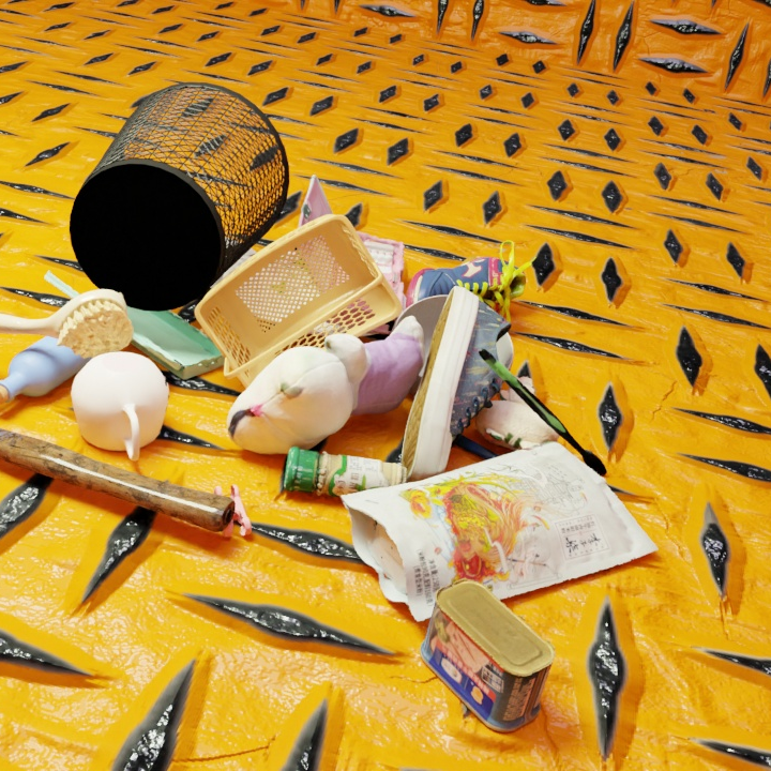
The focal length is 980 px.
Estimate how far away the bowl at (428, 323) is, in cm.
107.8
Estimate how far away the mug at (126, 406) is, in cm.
91.6
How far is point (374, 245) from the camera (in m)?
1.17
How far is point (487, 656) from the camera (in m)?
0.70
